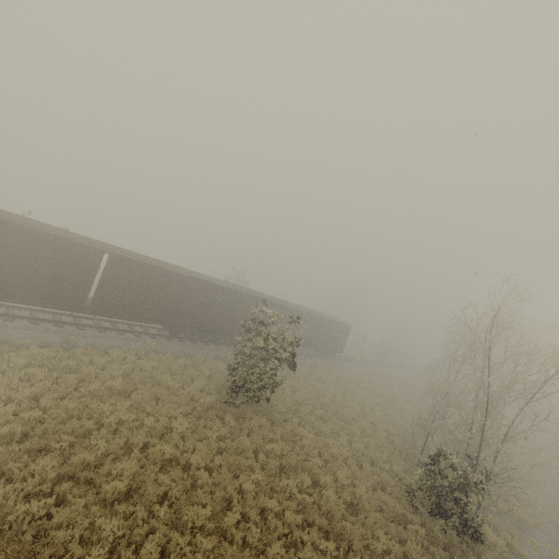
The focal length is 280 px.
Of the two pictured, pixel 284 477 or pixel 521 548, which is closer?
pixel 284 477

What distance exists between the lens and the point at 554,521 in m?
14.8

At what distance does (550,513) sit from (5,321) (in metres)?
30.4

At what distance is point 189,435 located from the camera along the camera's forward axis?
10.9m

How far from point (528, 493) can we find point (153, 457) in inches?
843

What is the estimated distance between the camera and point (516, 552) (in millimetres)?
11125

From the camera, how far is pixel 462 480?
10.4 meters

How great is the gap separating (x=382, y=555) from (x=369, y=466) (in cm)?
429

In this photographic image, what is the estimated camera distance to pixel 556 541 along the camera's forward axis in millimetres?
13141

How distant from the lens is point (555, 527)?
1439 cm

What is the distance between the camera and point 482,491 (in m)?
10.8

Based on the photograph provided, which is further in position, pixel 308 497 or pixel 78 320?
pixel 78 320

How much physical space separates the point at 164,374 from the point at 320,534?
1023 cm

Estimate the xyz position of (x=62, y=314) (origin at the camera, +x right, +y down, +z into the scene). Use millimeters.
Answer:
(-13007, 2120, 16750)

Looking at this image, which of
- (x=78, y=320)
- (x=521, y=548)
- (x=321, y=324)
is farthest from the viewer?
(x=321, y=324)

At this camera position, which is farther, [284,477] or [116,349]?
[116,349]

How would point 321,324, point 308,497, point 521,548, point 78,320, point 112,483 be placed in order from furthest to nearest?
1. point 321,324
2. point 78,320
3. point 521,548
4. point 308,497
5. point 112,483

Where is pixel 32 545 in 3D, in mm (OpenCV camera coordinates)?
(-4786, 5159, 5422)

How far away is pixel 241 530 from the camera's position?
764 cm

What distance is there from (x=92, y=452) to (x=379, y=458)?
12.8 meters

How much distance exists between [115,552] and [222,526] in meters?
2.64

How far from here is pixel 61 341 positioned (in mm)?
14219
